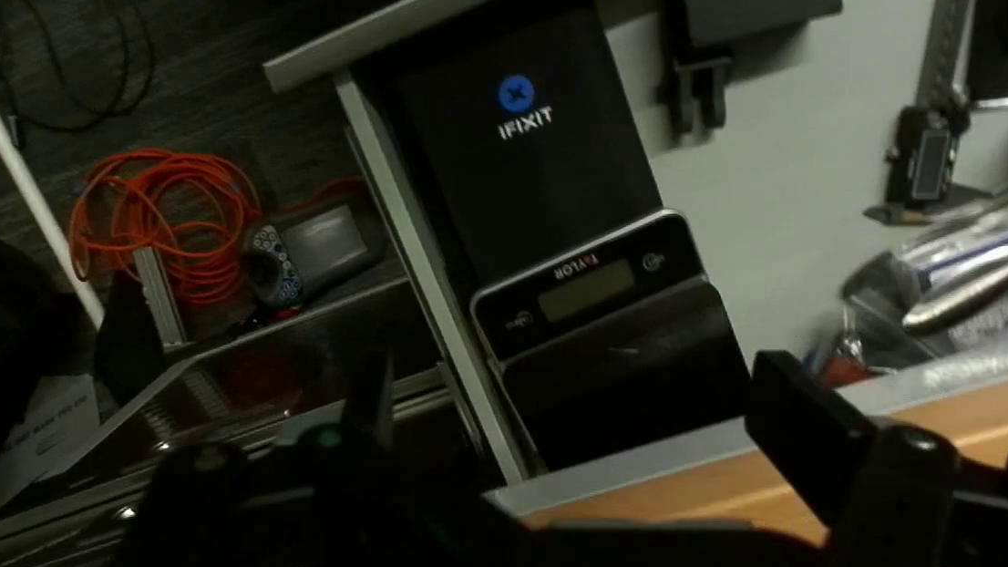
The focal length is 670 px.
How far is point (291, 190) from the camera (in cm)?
129.8
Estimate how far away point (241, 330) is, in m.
1.318
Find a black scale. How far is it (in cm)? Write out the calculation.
Location: (620, 366)
Edges: (506, 396), (722, 303)
Apparent size = √((722 - 506)² + (396 - 303)²) = 235 px
Actual size ≈ 15.1 cm
Distance = focal length · actual size / apparent size = 670 · 15.1 / 235 = 43.1 cm
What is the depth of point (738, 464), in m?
0.364
